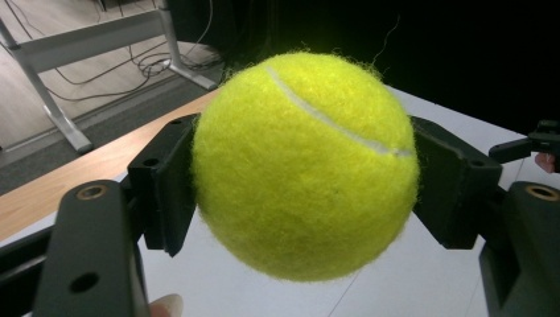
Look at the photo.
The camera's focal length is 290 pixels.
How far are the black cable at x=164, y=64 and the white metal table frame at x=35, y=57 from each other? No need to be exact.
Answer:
0.79 meters
